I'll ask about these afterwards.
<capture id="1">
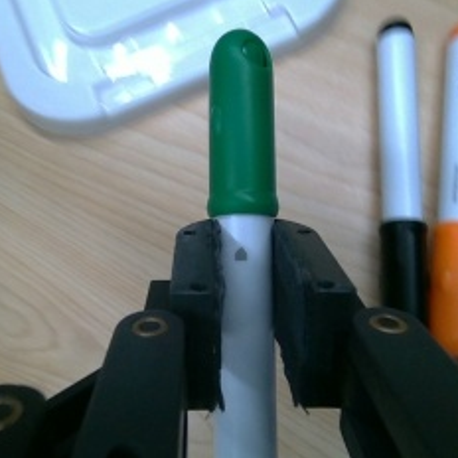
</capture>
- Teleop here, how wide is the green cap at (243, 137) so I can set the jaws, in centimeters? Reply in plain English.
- Edge to edge, the green cap at (243, 137) spans 1.6 cm.
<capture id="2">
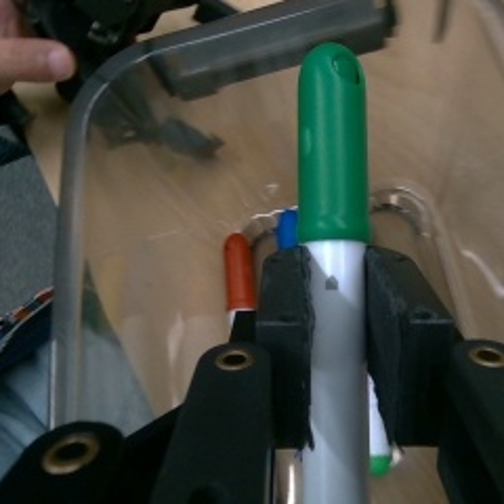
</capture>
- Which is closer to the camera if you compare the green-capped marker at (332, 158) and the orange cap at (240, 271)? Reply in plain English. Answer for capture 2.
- Of the green-capped marker at (332, 158) and the orange cap at (240, 271), the one in front from the camera's view is the green-capped marker.
